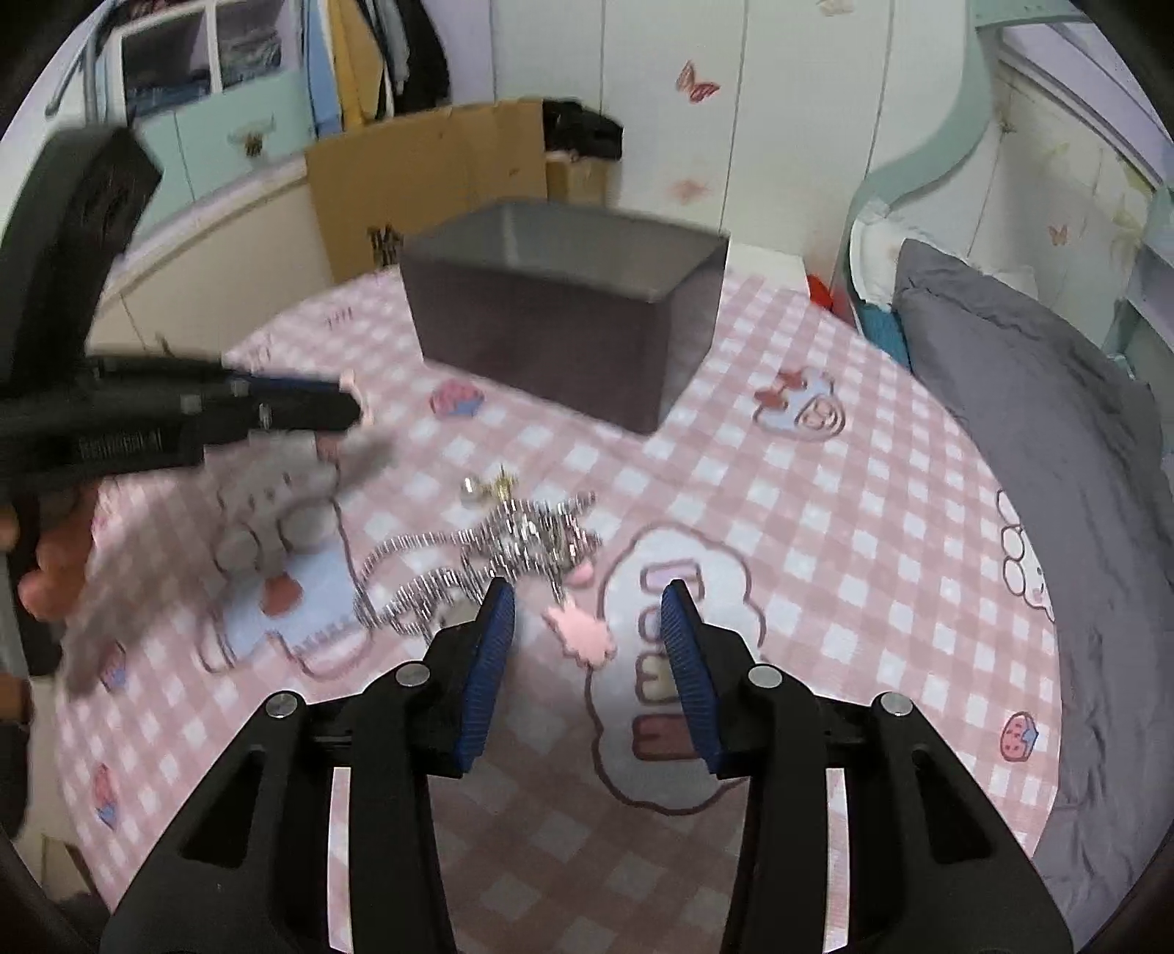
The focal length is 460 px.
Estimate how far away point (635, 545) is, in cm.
15.9
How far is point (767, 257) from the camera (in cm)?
110.7
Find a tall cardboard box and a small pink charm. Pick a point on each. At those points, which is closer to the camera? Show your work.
Tall cardboard box: pixel (389, 180), depth ≈ 66.9 cm
Small pink charm: pixel (585, 637), depth ≈ 13.8 cm
Compare the depths: 13.8 < 66.9
Answer: small pink charm
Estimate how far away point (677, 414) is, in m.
0.204
